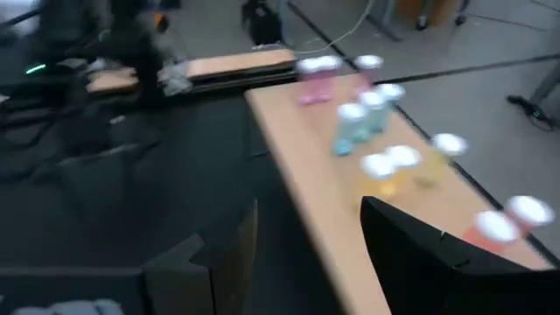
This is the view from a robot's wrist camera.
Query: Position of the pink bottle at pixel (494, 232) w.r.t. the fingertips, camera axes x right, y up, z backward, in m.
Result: 0.152, -0.037, -0.104
